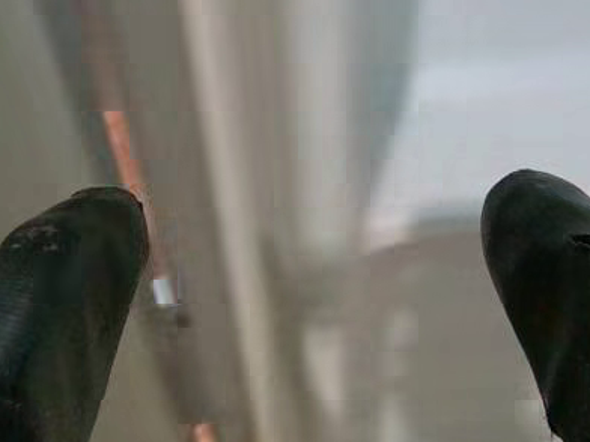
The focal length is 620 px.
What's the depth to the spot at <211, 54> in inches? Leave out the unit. 9
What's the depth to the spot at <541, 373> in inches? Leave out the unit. 3
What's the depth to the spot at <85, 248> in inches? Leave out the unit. 3
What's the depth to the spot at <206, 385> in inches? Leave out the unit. 15
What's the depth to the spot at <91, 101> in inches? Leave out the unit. 10
